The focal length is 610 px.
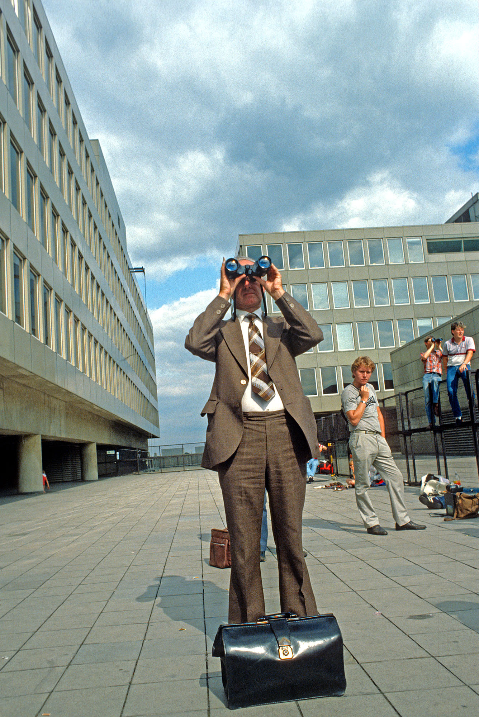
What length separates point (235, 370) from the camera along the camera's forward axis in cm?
317

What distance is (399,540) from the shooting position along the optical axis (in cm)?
665

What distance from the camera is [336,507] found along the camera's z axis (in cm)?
1077

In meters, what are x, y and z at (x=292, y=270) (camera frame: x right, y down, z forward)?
(4.26, -7.08, 48.66)

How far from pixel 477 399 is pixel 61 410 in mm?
19071

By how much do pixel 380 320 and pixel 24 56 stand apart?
35.1 metres

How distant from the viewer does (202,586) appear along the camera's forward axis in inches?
201

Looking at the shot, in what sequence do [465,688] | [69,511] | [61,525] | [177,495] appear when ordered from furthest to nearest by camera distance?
[177,495], [69,511], [61,525], [465,688]

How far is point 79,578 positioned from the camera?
585 centimetres

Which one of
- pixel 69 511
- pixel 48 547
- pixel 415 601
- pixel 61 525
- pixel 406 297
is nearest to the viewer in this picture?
pixel 415 601

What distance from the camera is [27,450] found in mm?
21625

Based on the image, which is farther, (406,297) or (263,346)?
(406,297)

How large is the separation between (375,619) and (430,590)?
78 cm

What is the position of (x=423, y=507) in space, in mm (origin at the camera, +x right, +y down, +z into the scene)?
(2857, 2306, 9430)

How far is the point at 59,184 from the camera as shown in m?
25.1

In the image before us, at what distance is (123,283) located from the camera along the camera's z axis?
1924 inches

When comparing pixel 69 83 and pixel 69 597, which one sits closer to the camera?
pixel 69 597

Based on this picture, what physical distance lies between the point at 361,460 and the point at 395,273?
145 feet

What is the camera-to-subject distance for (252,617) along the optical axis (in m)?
2.96

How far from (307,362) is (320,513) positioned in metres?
37.6

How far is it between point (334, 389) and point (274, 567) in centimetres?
4210

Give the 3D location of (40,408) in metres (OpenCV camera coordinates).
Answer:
(-7.24, 1.81, 22.12)

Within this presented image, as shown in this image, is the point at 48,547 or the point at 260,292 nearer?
the point at 260,292
